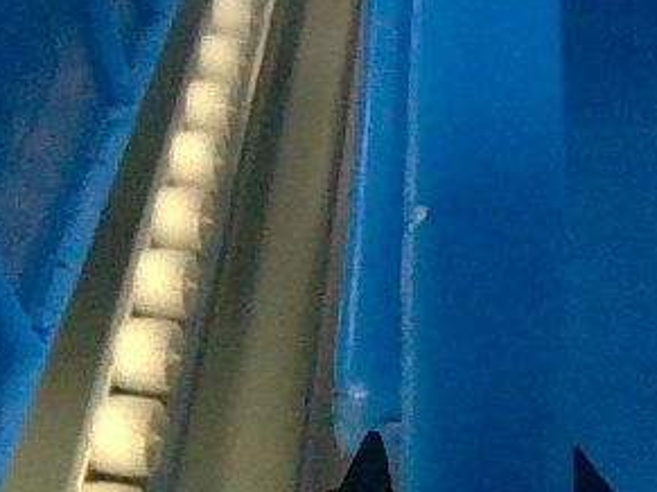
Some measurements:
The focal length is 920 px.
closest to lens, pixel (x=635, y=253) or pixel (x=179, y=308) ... pixel (x=635, y=253)
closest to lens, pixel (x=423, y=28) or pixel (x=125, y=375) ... pixel (x=423, y=28)
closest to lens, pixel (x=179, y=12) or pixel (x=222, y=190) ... pixel (x=222, y=190)
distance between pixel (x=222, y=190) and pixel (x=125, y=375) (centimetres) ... 10.3
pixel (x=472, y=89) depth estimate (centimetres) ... 8.5
